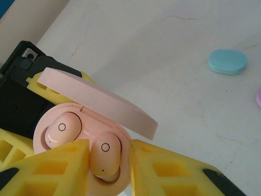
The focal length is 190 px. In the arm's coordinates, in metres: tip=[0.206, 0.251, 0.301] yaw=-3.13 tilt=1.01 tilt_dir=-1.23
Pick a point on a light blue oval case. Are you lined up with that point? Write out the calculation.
Light blue oval case: at (227, 61)
Spot straight below the gripper: (109, 148)
Gap right in the picture: about 0.106 m
Gap up in the picture: about 0.171 m
Picture right, in the arm's axes = (cos(yaw), sin(yaw)) = (cos(-3.13), sin(-3.13)) = (-1.000, -0.012)
Picture up, in the arm's axes = (-sin(yaw), cos(yaw)) = (0.012, -1.000)
Move = gap right * picture right + gap up * picture up = 0.106 * (-1.000, -0.012) + 0.171 * (0.012, -1.000) = (-0.104, -0.172) m
Target = tip + move = (0.206, 0.251) + (-0.104, -0.172) = (0.102, 0.079) m
Length of the move = sqrt((-0.104)^2 + (-0.172)^2) = 0.201 m
Lined up (within 0.02 m)? 0.201 >= 0.02, so no
